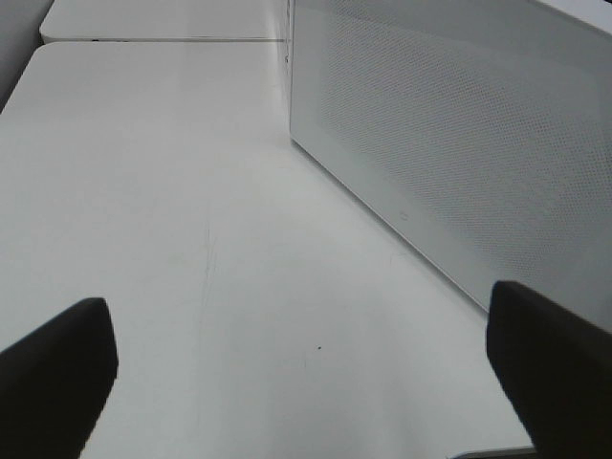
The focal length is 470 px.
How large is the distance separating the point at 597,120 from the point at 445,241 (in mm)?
168

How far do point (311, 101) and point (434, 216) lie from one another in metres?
0.165

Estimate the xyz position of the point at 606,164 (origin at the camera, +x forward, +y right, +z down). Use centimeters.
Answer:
(25.8, 16.4, -2.4)

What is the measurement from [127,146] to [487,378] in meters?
0.423

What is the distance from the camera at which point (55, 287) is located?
0.406 meters

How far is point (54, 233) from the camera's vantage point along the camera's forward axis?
443 mm

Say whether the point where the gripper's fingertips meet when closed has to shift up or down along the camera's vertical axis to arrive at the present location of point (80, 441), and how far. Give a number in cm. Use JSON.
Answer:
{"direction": "down", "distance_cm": 1.9}

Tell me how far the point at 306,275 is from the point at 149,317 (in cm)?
13.6

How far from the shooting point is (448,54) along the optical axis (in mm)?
308

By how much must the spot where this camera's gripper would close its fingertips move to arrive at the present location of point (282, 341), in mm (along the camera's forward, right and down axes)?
(259, -17, 75)

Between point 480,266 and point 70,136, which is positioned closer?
point 480,266

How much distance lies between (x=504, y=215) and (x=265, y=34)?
1.611 ft

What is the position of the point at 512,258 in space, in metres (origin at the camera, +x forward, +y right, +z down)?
(0.343, 0.150, 0.036)

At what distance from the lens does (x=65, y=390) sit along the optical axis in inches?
3.85

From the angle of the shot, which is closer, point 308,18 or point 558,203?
point 558,203

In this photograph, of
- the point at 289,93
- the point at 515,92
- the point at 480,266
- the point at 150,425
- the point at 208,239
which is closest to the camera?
the point at 515,92

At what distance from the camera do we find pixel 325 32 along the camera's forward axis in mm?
395

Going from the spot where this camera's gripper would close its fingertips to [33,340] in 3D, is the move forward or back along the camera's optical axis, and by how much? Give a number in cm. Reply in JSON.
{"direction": "back", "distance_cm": 2.6}

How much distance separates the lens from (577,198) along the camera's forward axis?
0.922ft

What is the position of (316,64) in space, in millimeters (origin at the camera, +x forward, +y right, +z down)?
(425, 12, -130)

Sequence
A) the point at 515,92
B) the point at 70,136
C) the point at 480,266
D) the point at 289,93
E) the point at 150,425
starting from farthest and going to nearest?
the point at 70,136 > the point at 289,93 > the point at 480,266 > the point at 150,425 > the point at 515,92

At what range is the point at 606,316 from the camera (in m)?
0.300

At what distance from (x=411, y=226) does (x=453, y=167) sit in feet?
0.300

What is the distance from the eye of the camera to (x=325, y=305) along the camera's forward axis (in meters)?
0.403

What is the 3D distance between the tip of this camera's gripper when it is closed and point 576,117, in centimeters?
21.9

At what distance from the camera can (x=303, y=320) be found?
392 mm

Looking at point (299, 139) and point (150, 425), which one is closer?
point (150, 425)
